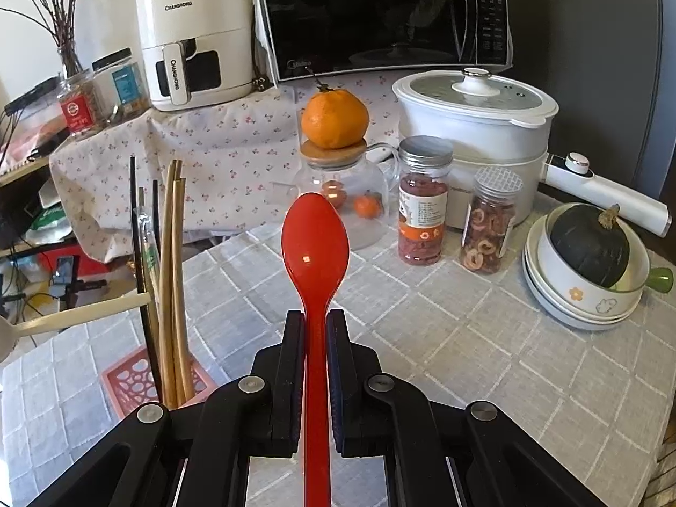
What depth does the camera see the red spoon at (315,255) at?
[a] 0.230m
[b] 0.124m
[b] 0.124m
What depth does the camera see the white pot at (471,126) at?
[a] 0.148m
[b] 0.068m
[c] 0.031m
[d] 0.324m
[d] 0.324m
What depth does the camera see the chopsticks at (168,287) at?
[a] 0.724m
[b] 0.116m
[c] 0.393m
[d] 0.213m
[d] 0.213m
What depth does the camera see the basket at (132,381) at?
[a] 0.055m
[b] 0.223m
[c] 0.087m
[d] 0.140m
[b] 0.223m
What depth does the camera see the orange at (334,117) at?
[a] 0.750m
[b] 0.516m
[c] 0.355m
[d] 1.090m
[c] 0.355m
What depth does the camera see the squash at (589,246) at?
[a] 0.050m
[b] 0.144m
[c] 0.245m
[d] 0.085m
[c] 0.245m
